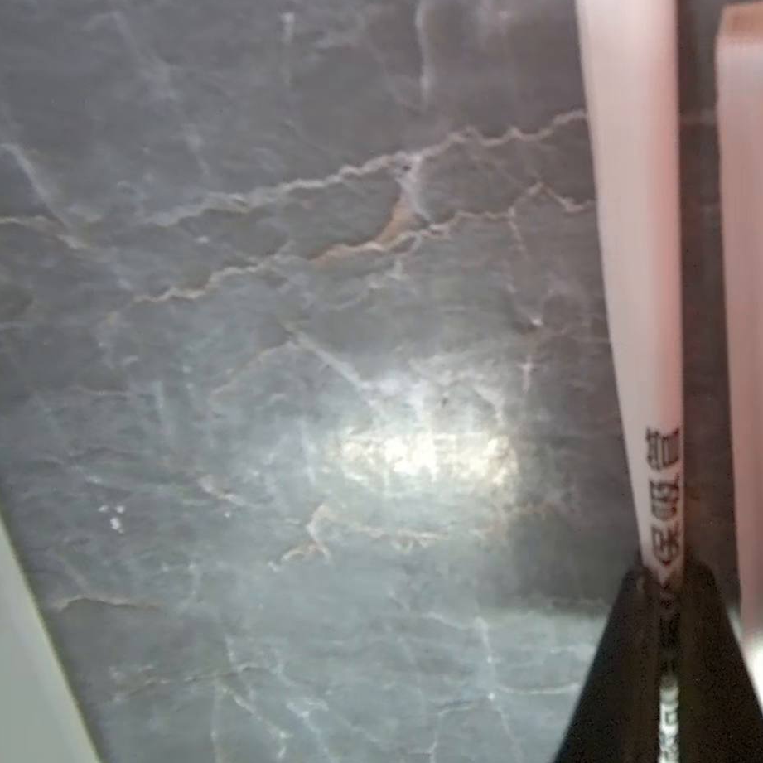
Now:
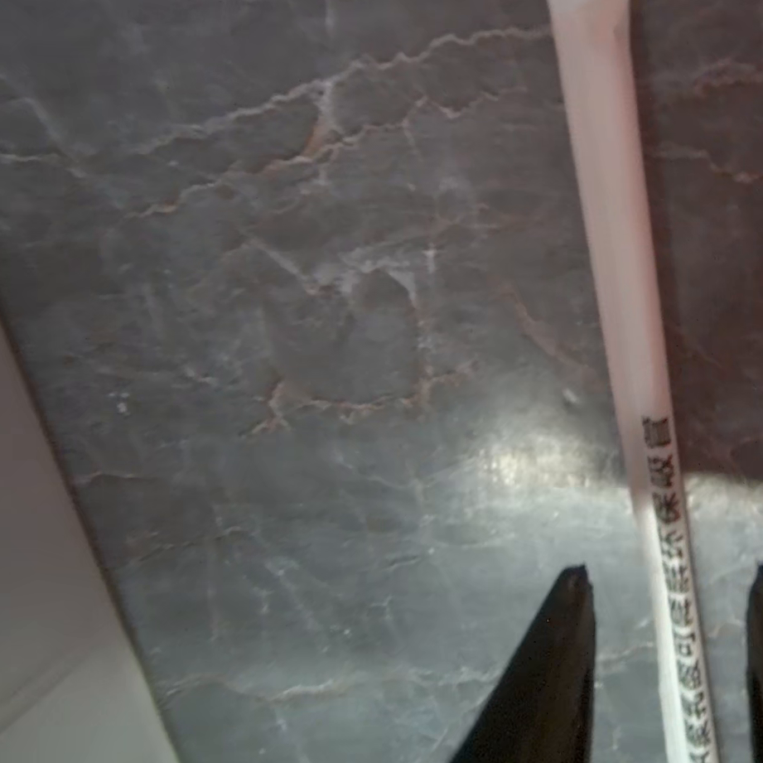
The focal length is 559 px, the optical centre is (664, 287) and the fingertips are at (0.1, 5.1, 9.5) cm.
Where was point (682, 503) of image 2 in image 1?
out of view
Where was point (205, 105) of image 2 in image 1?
[252, 172]
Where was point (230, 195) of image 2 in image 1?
[276, 282]
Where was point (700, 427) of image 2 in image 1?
out of view
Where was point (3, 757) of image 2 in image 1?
out of view
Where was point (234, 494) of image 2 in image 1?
[254, 627]
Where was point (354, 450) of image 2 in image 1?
[408, 583]
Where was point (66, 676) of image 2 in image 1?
out of view
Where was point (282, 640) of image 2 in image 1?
out of view
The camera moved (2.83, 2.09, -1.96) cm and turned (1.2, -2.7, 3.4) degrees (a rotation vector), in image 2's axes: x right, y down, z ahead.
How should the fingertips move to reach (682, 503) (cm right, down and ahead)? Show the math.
Match in image 1: out of view, so can't triangulate
Depth ≈ 11.7 cm
Right of the camera ≈ 0.4 cm
Down from the camera ≈ 4.2 cm
From the fingertips = (right, down, depth) - fingertips = (0.4, 4.2, 11.7) - (0.1, 5.1, 9.5) = (0.3, -0.9, 2.2) cm
Between the fingers? no
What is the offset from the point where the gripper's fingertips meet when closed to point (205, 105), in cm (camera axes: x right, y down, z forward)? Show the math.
Match in image 1: (252, 172)
Lens distortion: small
Corrected for the turn = (252, 172) rotated by (-1.2, 2.7, -3.4) degrees = (287, 211)
Parallax in y = 211 - 105 = 106 px
Pixels from centre = 211 - 287 = -76 px
Depth = (focal length * move down - pixels from centre * move ahead) / parallax = (559 * 2.09 - (-76) * (-1.96)) / 106 = (1168.31 - 148.96) / 106 = 1019.35 / 106 = 9.6 cm
Right of the camera ≈ -7.9 cm
Down from the camera ≈ -2.9 cm
From the fingertips = (right, down, depth) - fingertips = (-7.9, -2.9, 9.6) - (0.1, 5.1, 9.5) = (-8.0, -8.0, 0.1) cm
Between the fingers? no
